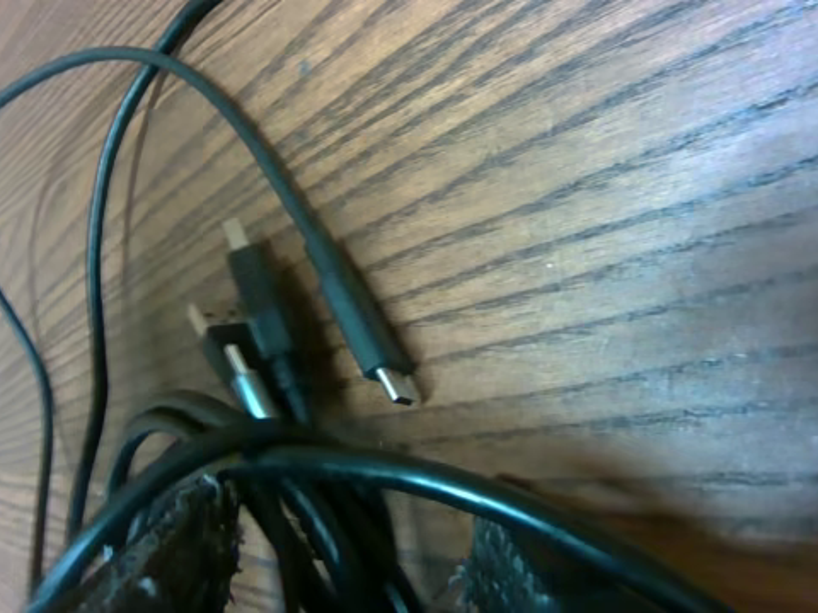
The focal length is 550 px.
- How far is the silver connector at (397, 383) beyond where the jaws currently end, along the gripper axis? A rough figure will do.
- About 0.02 m
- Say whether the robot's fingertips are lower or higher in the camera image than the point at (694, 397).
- Lower
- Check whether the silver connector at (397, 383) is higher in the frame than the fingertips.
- Yes
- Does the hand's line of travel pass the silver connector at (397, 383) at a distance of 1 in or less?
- Yes
